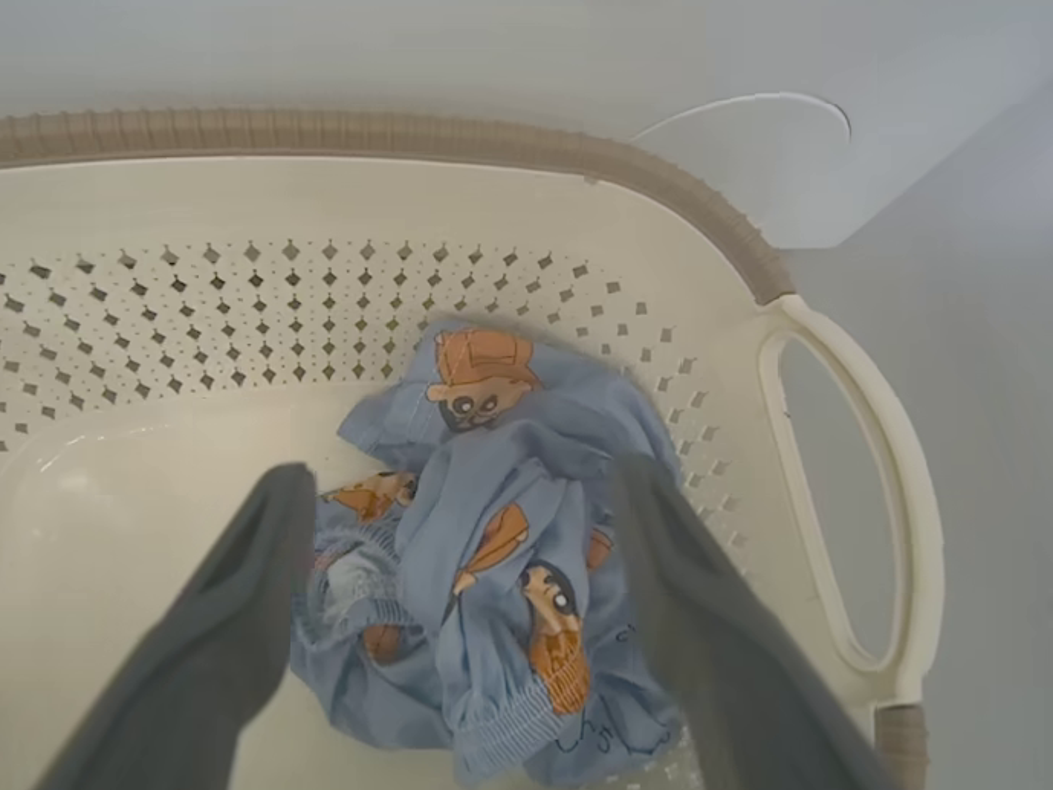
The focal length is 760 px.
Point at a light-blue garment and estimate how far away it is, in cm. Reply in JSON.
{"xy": [529, 472], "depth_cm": 23.6}
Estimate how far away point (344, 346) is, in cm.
30.8
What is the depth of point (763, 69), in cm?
24.9
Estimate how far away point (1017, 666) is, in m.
0.345
